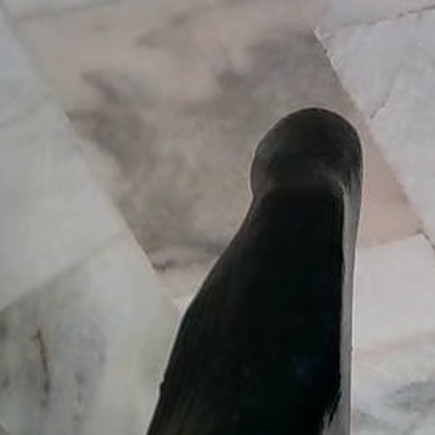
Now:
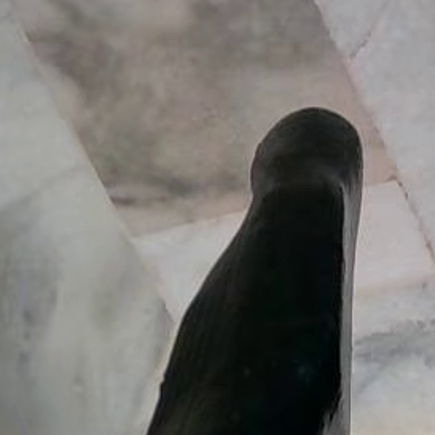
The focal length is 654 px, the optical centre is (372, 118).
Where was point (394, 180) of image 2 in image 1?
[420, 234]
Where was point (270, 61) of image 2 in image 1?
hidden
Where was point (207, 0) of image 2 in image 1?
[231, 71]
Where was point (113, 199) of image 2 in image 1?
[154, 264]
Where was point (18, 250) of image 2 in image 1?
[68, 317]
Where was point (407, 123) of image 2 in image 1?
[429, 178]
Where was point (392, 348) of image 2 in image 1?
[431, 397]
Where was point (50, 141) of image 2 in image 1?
[92, 211]
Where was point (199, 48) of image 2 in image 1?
[227, 117]
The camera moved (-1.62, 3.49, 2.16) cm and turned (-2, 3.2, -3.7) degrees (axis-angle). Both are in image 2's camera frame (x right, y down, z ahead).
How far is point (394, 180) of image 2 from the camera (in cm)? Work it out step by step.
Same point in image 1: (420, 234)
Lens distortion: small
Without the rotation = (420, 234) rotated by (2, -3.2, 3.7) degrees = (376, 212)
Parallax in y = 212 - 180 = 32 px
Pixels from centre = 212 - 118 = 94 px
Depth = (focal length · move down - pixels from centre · move ahead) / parallax = (654 · 3.49 - 94 · 2.16) / 32 = (2282.46 - 203.04) / 32 = 2079.42 / 32 = 65.0 cm
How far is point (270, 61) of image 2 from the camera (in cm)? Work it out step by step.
Same point in image 1: hidden, so can't triangulate
Depth by eye ≈ 64.8 cm
